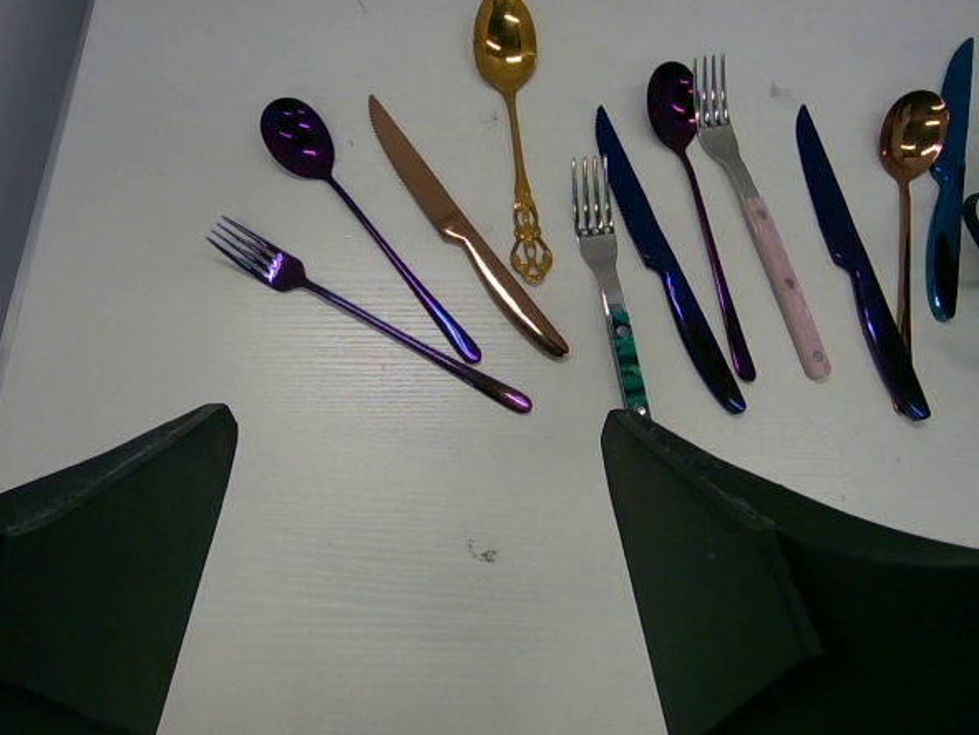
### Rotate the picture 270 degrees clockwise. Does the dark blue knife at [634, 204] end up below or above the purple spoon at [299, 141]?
above

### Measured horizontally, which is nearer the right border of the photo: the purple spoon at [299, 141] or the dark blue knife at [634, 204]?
the dark blue knife

